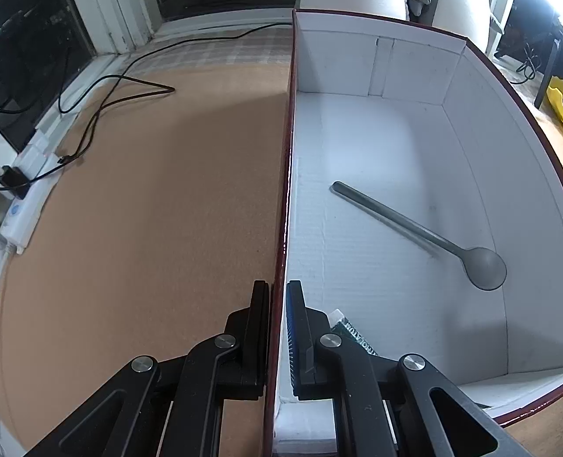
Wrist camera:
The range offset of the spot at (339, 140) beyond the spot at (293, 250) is 1.8 inches.
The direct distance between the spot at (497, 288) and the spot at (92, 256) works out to 14.0 inches.
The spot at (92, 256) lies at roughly 7.9 inches from the camera.
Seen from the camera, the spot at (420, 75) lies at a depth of 9.4 inches.
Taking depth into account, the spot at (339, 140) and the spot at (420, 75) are 5.3 inches apart.
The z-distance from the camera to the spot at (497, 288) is 6.7 inches.
